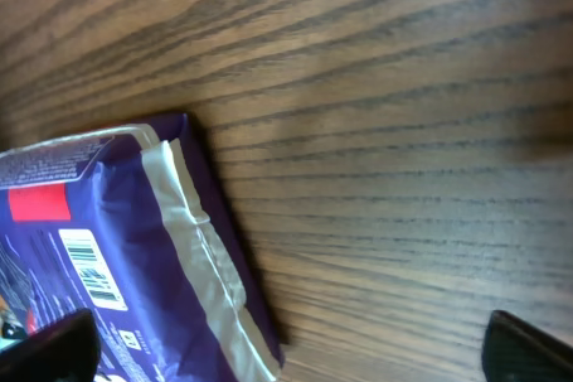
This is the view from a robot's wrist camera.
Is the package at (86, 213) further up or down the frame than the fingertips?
Up
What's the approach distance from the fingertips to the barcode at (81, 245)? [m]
0.049 m
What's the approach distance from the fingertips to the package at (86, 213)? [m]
0.047 m
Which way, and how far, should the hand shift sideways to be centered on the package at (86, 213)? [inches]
Left: 2.7 in
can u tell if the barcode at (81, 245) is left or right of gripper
Left
